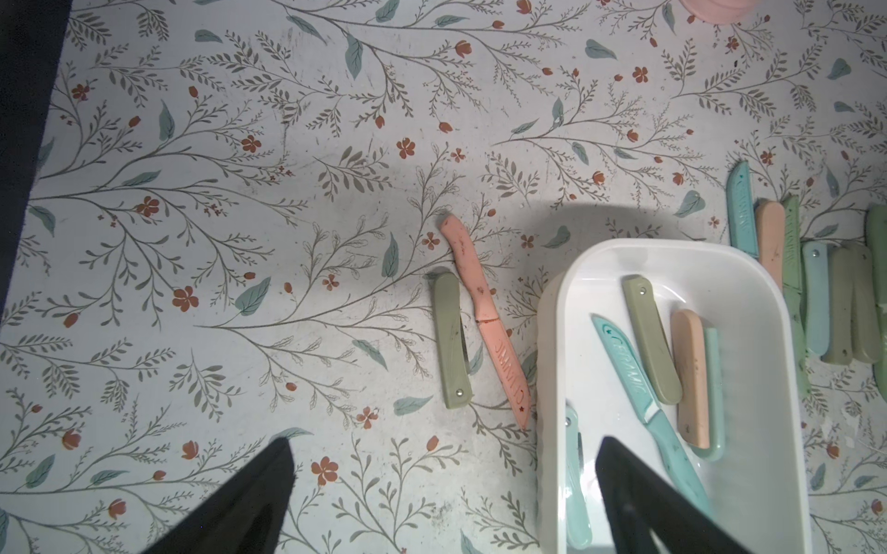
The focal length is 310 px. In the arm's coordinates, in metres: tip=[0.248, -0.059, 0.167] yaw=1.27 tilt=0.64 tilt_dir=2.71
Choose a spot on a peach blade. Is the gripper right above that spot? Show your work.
Peach blade: at (485, 311)
Where the gripper would land: (423, 376)
Gap right in the image ≈ 0.049 m
Gap up in the image ≈ 0.048 m
Image right, in the arm's axes = (cos(yaw), sin(yaw)) = (cos(1.27), sin(1.27)) = (0.296, 0.955)
Image up, in the arm's axes = (-sin(yaw), cos(yaw)) = (-0.955, 0.296)
Move = gap right × image right + gap up × image up = 0.049 × (0.296, 0.955) + 0.048 × (-0.955, 0.296) = (-0.031, 0.061) m
Goal = tip + move = (0.248, -0.059) + (-0.031, 0.061) = (0.217, 0.002) m
Distance to move = √((-0.031)² + 0.061²) = 0.068 m
Lined up (within 0.02 m)? 0.068 ≥ 0.02, so no
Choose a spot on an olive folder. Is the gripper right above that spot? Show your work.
Olive folder: at (452, 340)
Where the gripper would land: (423, 376)
Gap right in the image ≈ 0.022 m
Gap up in the image ≈ 0.027 m
Image right, in the arm's axes = (cos(yaw), sin(yaw)) = (cos(1.27), sin(1.27)) = (0.296, 0.955)
Image up, in the arm's axes = (-sin(yaw), cos(yaw)) = (-0.955, 0.296)
Move = gap right × image right + gap up × image up = 0.022 × (0.296, 0.955) + 0.027 × (-0.955, 0.296) = (-0.019, 0.029) m
Goal = tip + move = (0.248, -0.059) + (-0.019, 0.029) = (0.229, -0.030) m
Distance to move = √((-0.019)² + 0.029²) = 0.035 m
Lined up (within 0.02 m)? 0.035 ≥ 0.02, so no
